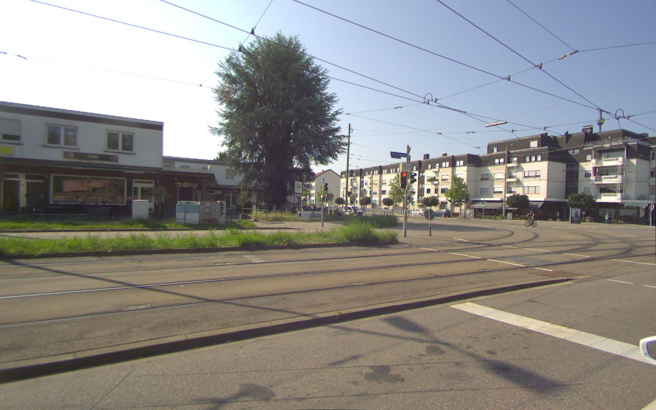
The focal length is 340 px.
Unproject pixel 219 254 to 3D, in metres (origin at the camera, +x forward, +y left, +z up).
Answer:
(9.45, 3.13, -1.28)

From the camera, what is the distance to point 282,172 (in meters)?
36.6

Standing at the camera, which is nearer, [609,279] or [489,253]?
[609,279]

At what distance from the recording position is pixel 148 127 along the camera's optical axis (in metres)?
24.6

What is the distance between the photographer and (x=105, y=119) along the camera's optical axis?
918 inches

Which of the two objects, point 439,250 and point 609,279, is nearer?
point 609,279

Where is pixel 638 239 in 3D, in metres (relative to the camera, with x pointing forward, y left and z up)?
(19.15, -17.53, -1.76)

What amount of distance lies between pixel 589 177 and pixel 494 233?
50.3m

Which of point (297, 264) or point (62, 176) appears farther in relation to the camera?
point (62, 176)

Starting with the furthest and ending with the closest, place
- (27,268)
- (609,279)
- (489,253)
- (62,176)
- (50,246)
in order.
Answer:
1. (62,176)
2. (489,253)
3. (50,246)
4. (609,279)
5. (27,268)

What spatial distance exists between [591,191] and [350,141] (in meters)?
45.0

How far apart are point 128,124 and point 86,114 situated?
2.47m

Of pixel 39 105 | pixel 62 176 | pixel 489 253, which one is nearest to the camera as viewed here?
pixel 489 253

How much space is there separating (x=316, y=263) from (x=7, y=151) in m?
23.7

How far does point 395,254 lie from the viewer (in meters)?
10.6

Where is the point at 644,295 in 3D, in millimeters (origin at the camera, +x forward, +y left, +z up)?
(6162, -5752, -1546)

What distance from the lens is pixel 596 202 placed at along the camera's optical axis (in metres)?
58.1

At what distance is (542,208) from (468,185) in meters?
14.5

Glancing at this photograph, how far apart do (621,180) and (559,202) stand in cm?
954

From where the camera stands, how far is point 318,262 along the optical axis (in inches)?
339

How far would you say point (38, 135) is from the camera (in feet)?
70.9

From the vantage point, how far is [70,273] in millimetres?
6679

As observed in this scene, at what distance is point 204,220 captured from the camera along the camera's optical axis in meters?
21.1
